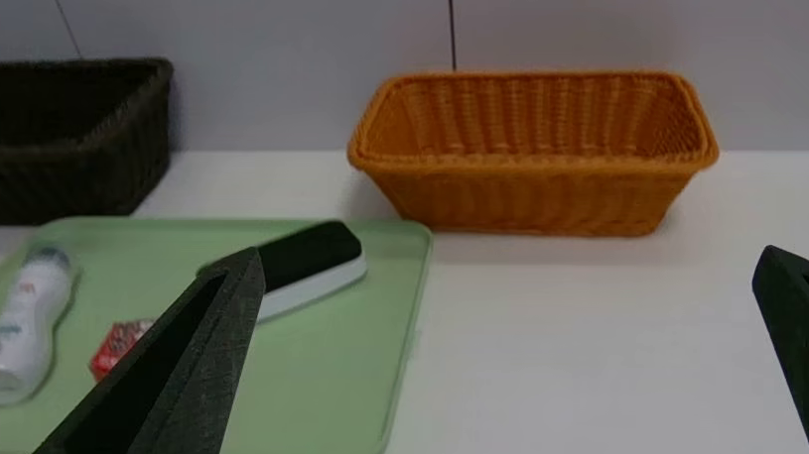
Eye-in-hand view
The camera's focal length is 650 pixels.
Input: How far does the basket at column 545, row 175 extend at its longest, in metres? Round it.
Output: 0.28 m
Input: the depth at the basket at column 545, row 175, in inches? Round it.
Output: 19 in
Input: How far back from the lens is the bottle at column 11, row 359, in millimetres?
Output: 419 mm
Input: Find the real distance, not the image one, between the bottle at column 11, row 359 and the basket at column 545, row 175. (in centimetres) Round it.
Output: 39 cm
